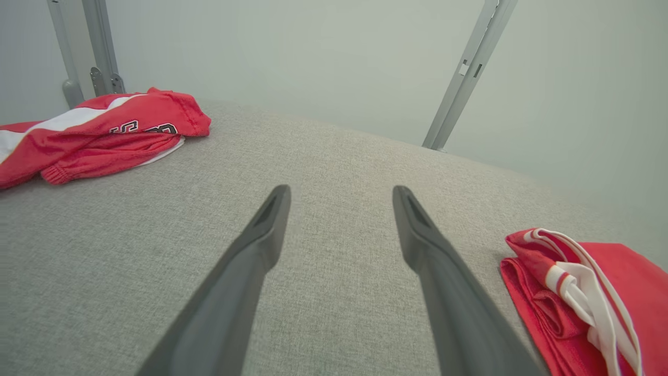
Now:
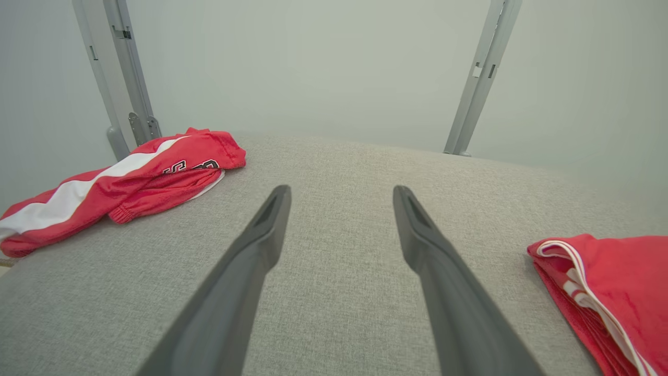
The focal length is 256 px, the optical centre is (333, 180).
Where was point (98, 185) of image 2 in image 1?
[30, 138]
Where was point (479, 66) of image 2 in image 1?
[466, 63]
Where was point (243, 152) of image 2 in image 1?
[208, 120]
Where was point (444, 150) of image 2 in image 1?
[423, 144]
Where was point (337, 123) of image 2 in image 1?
[318, 105]
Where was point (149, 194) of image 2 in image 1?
[91, 154]
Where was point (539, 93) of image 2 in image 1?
[520, 99]
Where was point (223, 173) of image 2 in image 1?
[182, 140]
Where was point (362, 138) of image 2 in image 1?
[342, 123]
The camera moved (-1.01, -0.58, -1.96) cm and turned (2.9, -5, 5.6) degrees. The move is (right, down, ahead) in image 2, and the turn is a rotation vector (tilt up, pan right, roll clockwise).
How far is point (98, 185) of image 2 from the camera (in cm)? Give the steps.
Same point in image 1: (30, 138)
Lens distortion: too large to triangulate
Estimated depth ≈ 25.4 cm
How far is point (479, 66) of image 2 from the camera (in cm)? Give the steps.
Same point in image 1: (466, 63)
Lens distortion: small
Corrected for the turn = (466, 63) rotated by (-2.9, 5, -5.6) degrees = (480, 59)
Disparity in y = 59 - 66 = -7 px, too small to triangulate
Estimated depth ≈ 67.0 cm
